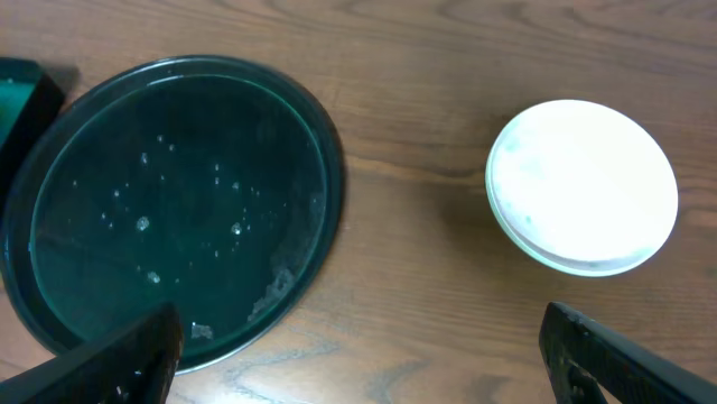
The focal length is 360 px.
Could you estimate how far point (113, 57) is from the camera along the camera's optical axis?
47.4 centimetres

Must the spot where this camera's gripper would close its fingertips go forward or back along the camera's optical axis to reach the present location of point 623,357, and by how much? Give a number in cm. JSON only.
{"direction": "back", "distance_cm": 2.8}

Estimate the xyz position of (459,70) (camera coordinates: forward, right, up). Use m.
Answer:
(0.451, 0.130, 0.162)

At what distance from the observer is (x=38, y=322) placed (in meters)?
0.35

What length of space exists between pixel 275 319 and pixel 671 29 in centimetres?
59.6

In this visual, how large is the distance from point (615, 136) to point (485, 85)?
0.15 metres

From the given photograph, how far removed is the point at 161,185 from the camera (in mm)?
404

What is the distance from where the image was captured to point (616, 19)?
0.47 meters

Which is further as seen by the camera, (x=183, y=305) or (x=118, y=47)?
(x=118, y=47)

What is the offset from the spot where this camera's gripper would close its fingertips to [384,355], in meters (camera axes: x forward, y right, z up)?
(0.250, 0.028, -0.112)

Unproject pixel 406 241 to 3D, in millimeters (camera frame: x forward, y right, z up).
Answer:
(381, 53, -43)

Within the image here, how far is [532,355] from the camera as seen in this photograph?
34.1cm

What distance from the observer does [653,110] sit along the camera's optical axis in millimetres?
424

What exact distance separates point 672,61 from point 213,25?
0.59 meters

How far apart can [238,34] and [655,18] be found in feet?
1.80

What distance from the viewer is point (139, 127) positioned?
0.43 m

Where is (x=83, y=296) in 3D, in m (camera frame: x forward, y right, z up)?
(0.366, -0.277, -0.098)

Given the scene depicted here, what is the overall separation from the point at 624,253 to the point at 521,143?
0.15 metres

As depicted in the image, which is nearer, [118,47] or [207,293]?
[207,293]

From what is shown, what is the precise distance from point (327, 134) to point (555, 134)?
0.25 meters

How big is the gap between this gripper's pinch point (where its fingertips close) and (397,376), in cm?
27.9

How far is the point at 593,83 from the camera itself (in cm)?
43.9

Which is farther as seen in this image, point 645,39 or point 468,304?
point 645,39

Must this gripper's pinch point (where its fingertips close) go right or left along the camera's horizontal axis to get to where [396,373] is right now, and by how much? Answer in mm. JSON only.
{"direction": "right", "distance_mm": 38}

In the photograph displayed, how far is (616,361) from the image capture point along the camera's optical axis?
0.07m
